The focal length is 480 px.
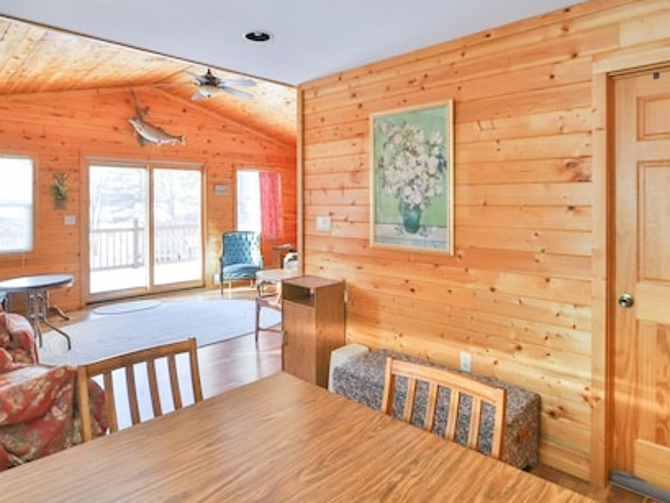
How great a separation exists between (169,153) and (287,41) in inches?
195

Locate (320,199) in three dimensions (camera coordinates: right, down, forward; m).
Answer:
(-0.11, -0.41, 3.76)

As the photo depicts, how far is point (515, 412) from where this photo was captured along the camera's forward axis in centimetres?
233

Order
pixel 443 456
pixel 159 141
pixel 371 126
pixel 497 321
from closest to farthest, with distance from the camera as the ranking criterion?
1. pixel 443 456
2. pixel 497 321
3. pixel 371 126
4. pixel 159 141

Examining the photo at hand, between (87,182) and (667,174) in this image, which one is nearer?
(667,174)

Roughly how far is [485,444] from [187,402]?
2194 millimetres

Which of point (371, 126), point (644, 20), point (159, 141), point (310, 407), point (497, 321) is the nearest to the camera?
point (310, 407)

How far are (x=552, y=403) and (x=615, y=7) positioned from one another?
6.41 ft

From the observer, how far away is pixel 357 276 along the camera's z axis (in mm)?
3473

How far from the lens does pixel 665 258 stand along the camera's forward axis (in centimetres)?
214

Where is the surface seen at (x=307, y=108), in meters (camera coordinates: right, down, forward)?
(-0.22, -1.13, 3.80)

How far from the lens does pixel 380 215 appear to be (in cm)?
326

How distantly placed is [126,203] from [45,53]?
2.79 metres

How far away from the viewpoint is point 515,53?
254 cm

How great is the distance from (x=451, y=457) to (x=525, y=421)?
135 centimetres

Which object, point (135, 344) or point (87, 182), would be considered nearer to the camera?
point (135, 344)

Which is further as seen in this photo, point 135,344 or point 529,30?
point 135,344

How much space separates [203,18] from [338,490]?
2348 millimetres

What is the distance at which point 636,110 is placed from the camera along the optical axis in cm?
219

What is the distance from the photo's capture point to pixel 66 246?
6399 millimetres

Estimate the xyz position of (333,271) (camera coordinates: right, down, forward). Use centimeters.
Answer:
(-1, 15, 367)

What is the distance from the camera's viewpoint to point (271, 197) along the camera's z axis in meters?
8.58

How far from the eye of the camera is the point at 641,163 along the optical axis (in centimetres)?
219
